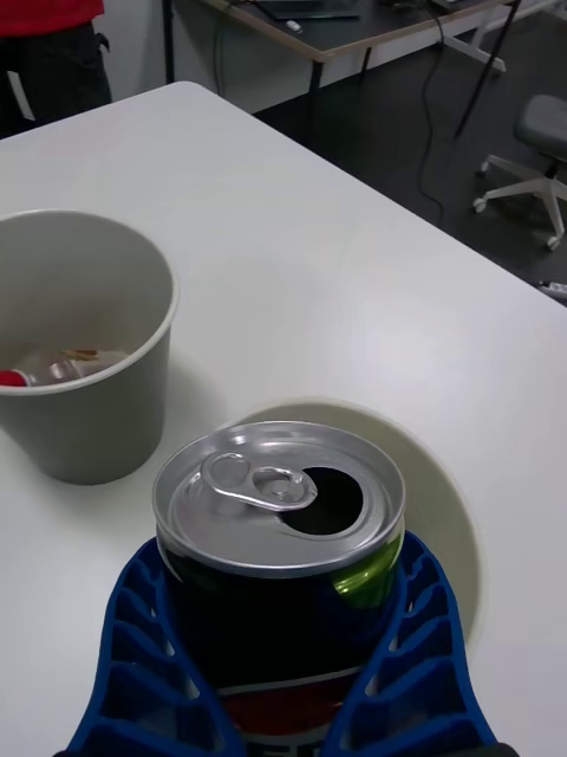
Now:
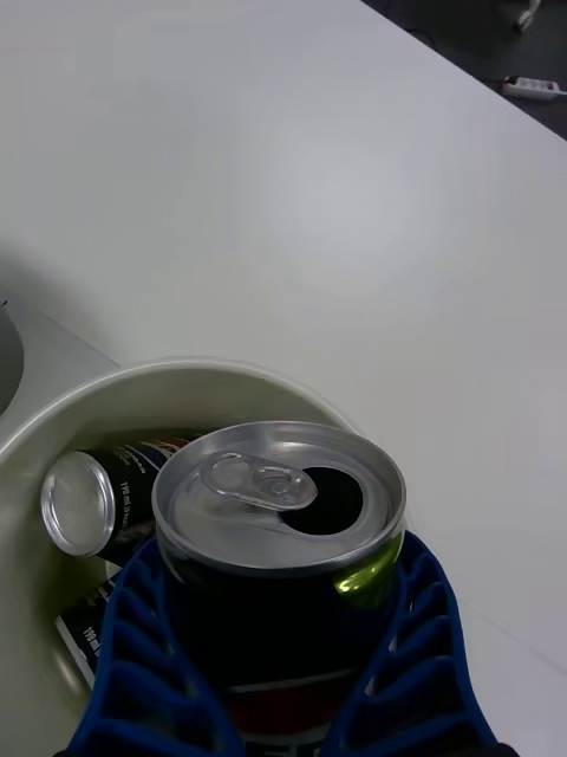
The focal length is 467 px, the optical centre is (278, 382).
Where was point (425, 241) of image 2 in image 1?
[474, 381]
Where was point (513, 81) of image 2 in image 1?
[546, 284]
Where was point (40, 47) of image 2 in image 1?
[203, 231]
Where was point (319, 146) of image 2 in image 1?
[392, 307]
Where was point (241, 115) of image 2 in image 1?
[335, 281]
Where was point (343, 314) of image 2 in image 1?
[407, 427]
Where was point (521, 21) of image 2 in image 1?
[550, 243]
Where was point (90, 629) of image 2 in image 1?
hidden
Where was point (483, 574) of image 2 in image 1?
[535, 673]
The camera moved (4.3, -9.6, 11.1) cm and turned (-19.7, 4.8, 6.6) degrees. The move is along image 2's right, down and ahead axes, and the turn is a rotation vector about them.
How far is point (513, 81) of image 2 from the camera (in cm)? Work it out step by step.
Match in image 1: (546, 284)
Lens distortion: too large to triangulate
Depth ≈ 179.5 cm
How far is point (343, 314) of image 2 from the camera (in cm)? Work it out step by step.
Match in image 1: (407, 427)
Lens distortion: small
Corrected for the turn = (407, 427) rotated by (19.7, -4.8, -6.6) degrees = (364, 252)
Shift in y = 252 − 314 = -62 px
Pixels from centre = 252 − 382 = -130 px
Depth = (focal length × move down − pixels from centre × move ahead) / shift = (467 × (-9.6) − (-130) × 11.1) / (-62) = (-4483.2 − (-1443)) / (-62) = -3040.2 / (-62) = 49.0 cm
